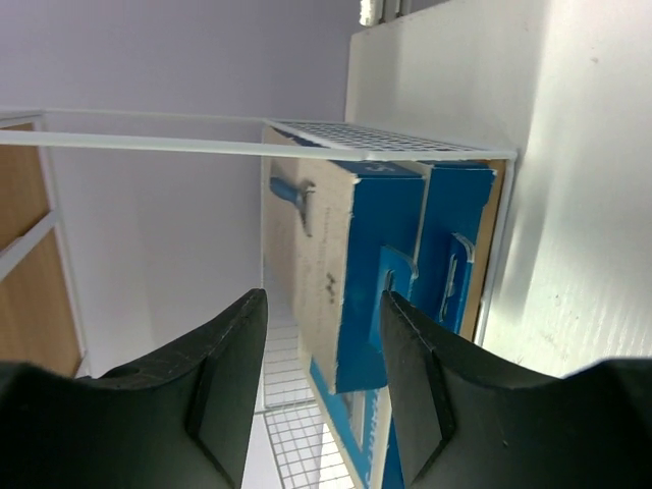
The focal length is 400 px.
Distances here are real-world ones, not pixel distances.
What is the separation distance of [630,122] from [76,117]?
34.6cm

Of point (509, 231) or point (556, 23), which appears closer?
point (556, 23)

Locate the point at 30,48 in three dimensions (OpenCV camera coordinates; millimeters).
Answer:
(-214, -142, 288)

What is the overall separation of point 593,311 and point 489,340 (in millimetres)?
64

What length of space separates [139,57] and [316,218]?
0.22 meters

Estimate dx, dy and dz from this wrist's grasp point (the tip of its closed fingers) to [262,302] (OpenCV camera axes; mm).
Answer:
(-19, 3, -4)

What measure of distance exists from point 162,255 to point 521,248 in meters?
0.29

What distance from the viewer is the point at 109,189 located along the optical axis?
1.066 feet

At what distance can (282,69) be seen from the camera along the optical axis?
0.34 metres

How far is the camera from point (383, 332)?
0.14m

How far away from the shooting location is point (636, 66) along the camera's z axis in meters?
0.14

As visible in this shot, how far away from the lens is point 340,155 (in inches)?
6.34

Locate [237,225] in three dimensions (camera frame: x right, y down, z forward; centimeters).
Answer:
(-7.9, -1.6, 36.8)

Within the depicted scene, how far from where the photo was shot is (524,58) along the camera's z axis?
18.1cm

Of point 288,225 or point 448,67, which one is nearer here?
point 448,67

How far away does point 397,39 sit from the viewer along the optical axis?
27.8cm

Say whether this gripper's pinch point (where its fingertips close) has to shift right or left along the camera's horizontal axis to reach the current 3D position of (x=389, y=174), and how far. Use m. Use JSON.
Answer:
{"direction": "right", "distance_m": 0.031}

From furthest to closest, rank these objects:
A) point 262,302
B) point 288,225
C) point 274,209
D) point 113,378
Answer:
point 274,209 → point 288,225 → point 262,302 → point 113,378

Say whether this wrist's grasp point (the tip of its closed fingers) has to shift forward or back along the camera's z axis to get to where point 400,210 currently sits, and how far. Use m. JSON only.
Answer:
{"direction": "forward", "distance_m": 0.026}

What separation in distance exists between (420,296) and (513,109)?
99mm

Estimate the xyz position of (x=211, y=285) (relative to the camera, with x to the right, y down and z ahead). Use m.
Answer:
(-0.106, 0.040, 0.379)

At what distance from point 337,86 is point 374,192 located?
22.4 cm

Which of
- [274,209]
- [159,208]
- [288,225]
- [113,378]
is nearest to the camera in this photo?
[113,378]

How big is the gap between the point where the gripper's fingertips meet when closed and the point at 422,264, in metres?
0.06

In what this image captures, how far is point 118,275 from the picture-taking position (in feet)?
1.14

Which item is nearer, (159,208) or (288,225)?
(288,225)

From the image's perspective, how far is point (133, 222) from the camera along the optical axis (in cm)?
34.0
